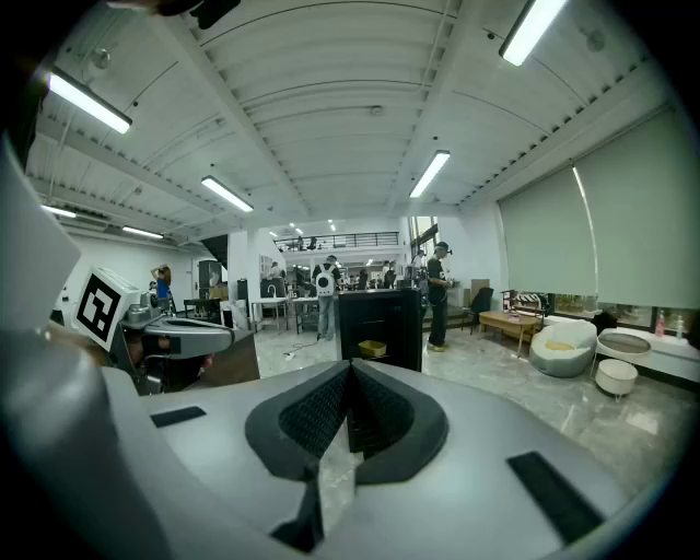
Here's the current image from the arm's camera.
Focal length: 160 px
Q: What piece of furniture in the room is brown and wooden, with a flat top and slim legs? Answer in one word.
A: Table
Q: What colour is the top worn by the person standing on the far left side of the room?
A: The person on the far left is wearing a blue top.
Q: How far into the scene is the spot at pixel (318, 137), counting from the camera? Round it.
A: The spot at pixel (318, 137) sits 1.7 m from the camera.
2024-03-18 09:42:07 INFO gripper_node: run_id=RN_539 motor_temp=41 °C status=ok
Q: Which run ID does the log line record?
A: The log line records the run ID RN_539.
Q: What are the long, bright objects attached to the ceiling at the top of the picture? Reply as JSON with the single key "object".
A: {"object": "lights"}
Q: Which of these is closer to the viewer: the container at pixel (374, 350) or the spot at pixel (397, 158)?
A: The nearer to the camera, of the container at pixel (374, 350) and the spot at pixel (397, 158), is the container at pixel (374, 350).
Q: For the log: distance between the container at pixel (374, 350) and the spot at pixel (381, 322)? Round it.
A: The 3D distance between the container at pixel (374, 350) and the spot at pixel (381, 322) comes to 0.2 m.
